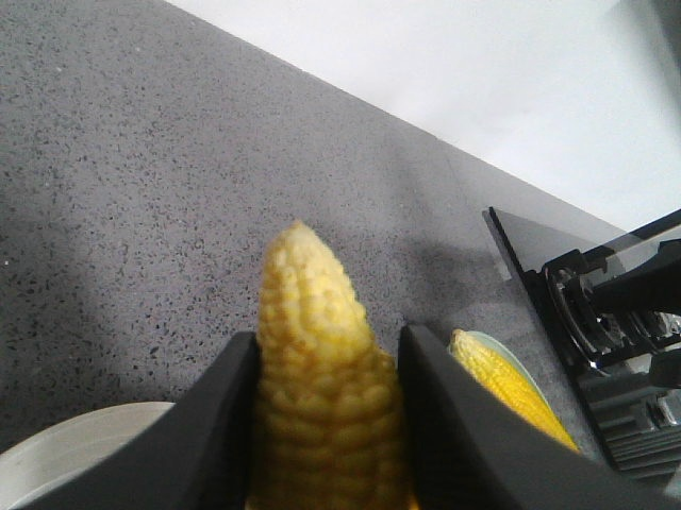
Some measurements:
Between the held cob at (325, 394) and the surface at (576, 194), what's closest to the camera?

The held cob at (325, 394).

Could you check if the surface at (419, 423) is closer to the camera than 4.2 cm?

No.

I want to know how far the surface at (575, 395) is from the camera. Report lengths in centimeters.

65.3 cm.

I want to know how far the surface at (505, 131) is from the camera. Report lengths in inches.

30.6 in.

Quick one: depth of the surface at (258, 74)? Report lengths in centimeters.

45.5 cm.

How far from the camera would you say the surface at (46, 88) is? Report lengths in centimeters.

29.0 cm.

